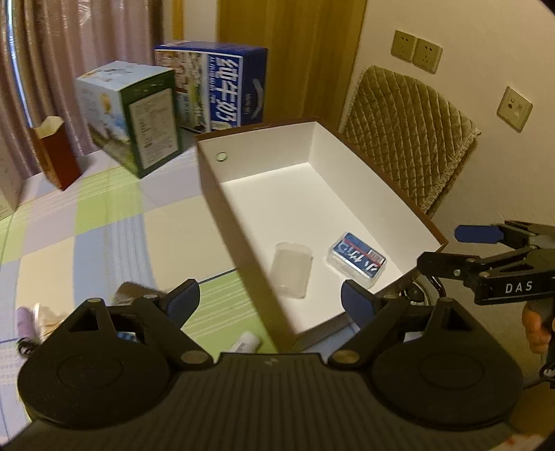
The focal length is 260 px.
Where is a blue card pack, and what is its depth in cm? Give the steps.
Position in the image: (357, 258)
Endpoints: (345, 276), (367, 244)
Size in pixels = √((367 - 345)² + (276 - 244)²) = 39 px
Real size ≈ 5.8 cm
Distance from the camera = focal length × real size / size in pixels = 260 × 5.8 / 39 = 38.7 cm
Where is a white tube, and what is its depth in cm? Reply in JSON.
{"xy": [246, 342], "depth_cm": 27.3}
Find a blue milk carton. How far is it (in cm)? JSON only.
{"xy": [222, 90], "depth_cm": 47.1}
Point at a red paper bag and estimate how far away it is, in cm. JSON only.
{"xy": [56, 153], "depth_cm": 37.0}
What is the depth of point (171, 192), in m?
0.455
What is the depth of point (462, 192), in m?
0.594
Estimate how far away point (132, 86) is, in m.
0.341
